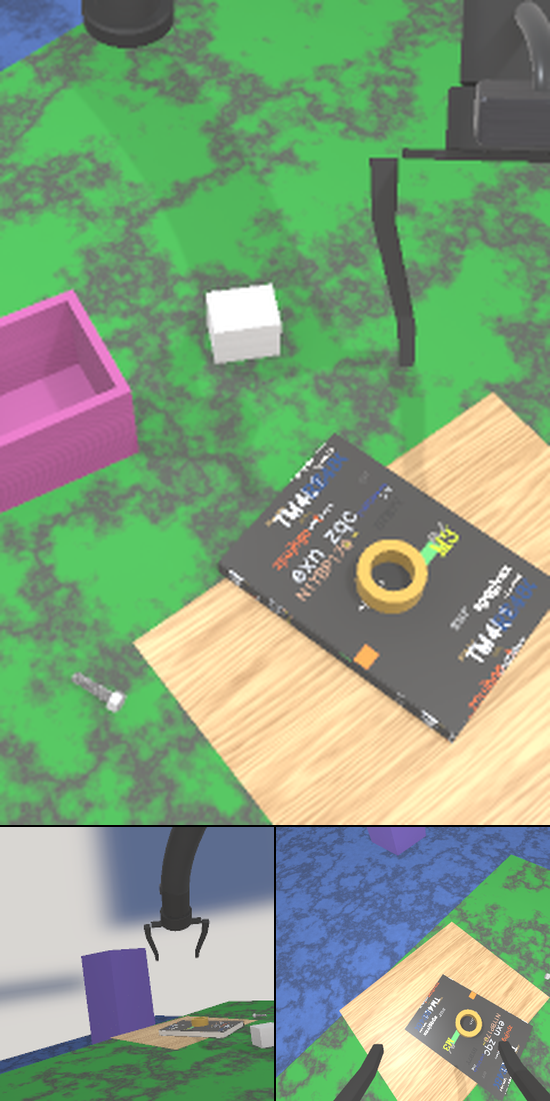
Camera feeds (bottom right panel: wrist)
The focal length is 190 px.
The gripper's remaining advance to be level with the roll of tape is 17.3 cm.
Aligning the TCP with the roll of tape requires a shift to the right.
